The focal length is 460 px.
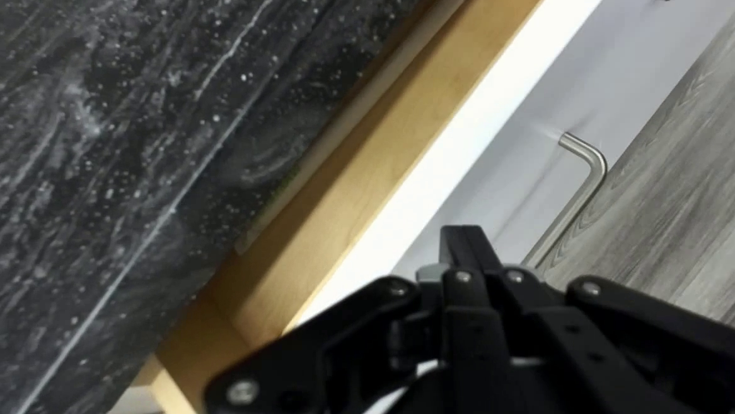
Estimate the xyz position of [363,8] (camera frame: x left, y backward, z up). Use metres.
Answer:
(0.002, -0.192, 0.083)

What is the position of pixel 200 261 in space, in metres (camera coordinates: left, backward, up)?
(0.070, -0.197, -0.023)

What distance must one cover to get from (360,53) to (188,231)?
10.4 centimetres

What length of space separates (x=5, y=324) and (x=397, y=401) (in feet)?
0.587

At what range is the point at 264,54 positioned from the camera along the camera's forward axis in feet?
0.580

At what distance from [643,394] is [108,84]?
8.42 inches

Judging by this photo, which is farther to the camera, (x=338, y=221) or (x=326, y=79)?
(x=338, y=221)

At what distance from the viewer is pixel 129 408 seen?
10.38 inches

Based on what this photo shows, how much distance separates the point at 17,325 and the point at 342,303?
149 millimetres

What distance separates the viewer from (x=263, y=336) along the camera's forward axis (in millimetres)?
321

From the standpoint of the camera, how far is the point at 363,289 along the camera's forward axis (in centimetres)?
12.1

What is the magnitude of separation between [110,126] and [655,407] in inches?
7.93

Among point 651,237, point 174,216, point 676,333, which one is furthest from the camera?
point 651,237

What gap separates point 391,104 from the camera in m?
0.322

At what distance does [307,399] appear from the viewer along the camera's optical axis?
87 millimetres

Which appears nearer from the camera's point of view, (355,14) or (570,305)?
(570,305)

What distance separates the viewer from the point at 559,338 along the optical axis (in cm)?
9.3

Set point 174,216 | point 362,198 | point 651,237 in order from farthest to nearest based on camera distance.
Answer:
point 651,237 > point 362,198 > point 174,216

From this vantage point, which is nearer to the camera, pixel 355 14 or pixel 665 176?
pixel 355 14

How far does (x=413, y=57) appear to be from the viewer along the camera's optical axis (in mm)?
327

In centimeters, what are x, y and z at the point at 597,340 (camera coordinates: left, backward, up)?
(-4.7, -9.3, -2.7)

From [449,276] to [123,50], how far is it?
16.6cm

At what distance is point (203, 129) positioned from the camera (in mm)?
176
